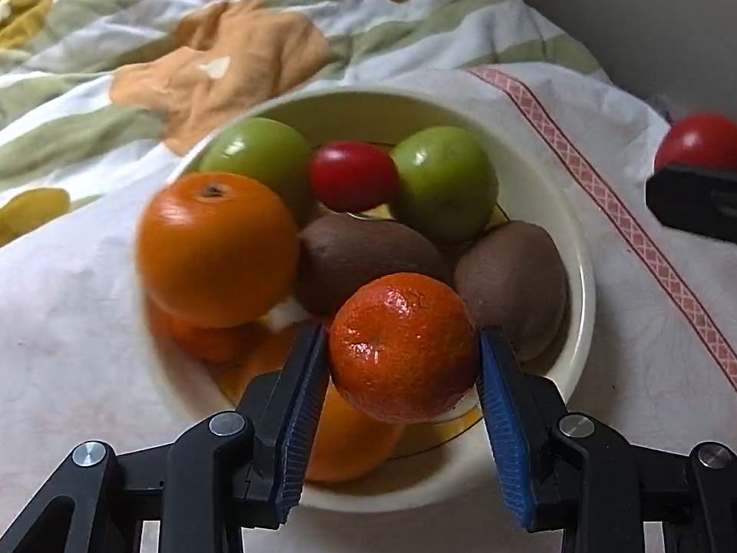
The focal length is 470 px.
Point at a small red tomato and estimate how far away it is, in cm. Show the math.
Pixel: (354, 175)
Edge pixels: (309, 177), (398, 177)
Size in the image = 398 − 309 = 89 px
Actual size ≈ 3.6 cm
Distance from the camera = focal length × actual size / size in the image = 470 × 3.6 / 89 = 19.0 cm
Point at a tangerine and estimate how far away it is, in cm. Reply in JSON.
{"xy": [404, 348], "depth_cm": 10.1}
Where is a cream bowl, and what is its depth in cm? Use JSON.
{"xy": [579, 284], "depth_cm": 19.4}
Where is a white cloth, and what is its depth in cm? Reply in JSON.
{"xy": [675, 330], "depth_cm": 22.2}
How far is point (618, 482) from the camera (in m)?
0.06
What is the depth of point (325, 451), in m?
0.14
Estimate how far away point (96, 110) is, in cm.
46.6
